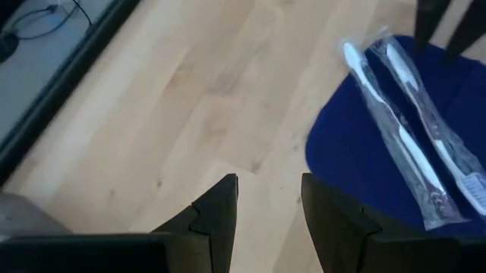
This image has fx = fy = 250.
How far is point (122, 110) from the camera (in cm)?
28.5
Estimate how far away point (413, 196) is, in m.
0.209
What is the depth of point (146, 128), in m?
0.272
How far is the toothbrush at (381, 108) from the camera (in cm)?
24.1
